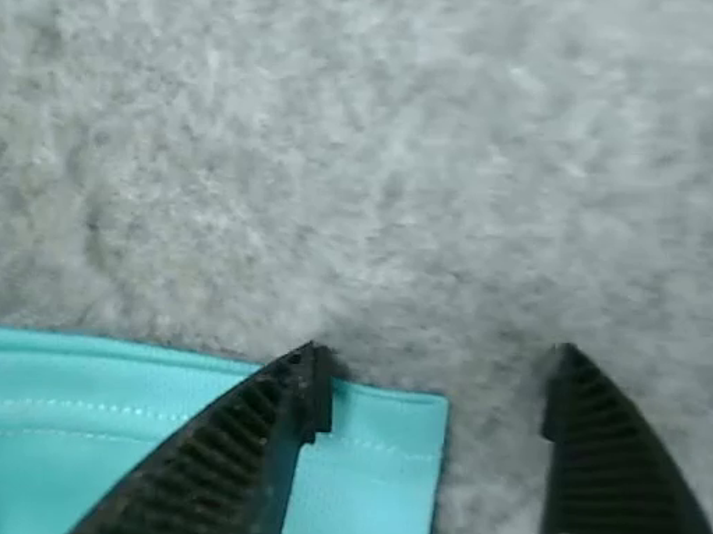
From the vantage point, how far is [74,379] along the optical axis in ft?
0.417

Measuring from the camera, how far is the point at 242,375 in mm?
124

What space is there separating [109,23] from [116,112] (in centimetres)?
1.4

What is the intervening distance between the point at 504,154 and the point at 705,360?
0.177 feet

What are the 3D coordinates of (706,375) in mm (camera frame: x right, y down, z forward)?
(65, 20, 117)

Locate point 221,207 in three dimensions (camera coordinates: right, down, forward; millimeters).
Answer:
(-24, -11, 114)

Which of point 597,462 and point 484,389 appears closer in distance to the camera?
point 597,462

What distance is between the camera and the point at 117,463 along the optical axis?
13.2 cm

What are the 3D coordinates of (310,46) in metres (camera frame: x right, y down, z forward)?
(-0.008, -0.036, 0.105)

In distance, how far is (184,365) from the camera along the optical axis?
12.4cm

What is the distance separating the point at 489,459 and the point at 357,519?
0.030m

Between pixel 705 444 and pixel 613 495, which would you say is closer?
pixel 613 495

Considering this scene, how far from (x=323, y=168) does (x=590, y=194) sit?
0.046 m

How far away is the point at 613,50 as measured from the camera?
102 millimetres

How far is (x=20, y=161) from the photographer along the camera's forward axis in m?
0.114

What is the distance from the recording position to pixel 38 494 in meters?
0.136

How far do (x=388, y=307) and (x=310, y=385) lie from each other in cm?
2.0

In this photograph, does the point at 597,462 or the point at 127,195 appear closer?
the point at 597,462

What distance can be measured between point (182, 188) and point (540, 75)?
6.4cm

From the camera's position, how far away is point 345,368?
0.402 feet

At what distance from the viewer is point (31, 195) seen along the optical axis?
115 mm
